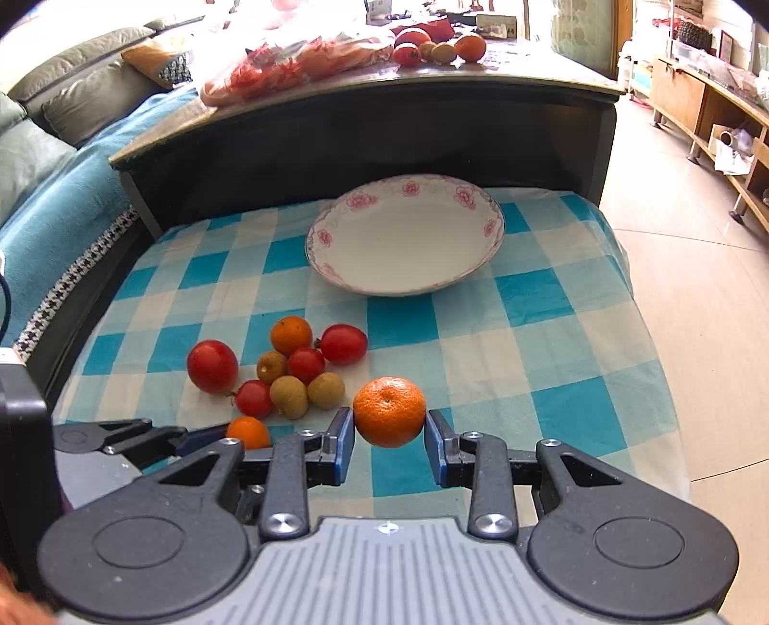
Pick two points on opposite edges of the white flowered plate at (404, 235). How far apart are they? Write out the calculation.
True span ~ 18.0 cm
Edge pixels: (305, 248), (504, 222)
Span in the image = sqrt((504 - 305)**2 + (248 - 222)**2) = 201 px
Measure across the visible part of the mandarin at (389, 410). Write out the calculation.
True span ~ 2.8 cm
Edge pixels: (389, 377), (389, 447)
Span in the image = 447 - 377 = 70 px
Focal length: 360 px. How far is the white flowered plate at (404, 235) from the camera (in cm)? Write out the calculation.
Distance from the camera = focal length * true span / span in the image = 360 * 18.0 / 201 = 32.2 cm
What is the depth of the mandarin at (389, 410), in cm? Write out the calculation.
Distance from the camera = focal length * true span / span in the image = 360 * 2.8 / 70 = 14.4 cm
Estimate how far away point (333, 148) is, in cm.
35.7
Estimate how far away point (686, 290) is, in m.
0.579
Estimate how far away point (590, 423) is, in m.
0.203
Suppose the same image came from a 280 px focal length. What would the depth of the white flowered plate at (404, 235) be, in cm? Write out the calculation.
Distance from the camera = focal length * true span / span in the image = 280 * 18.0 / 201 = 25.1 cm
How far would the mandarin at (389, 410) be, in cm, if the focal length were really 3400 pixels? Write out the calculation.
Distance from the camera = focal length * true span / span in the image = 3400 * 2.8 / 70 = 136.0 cm
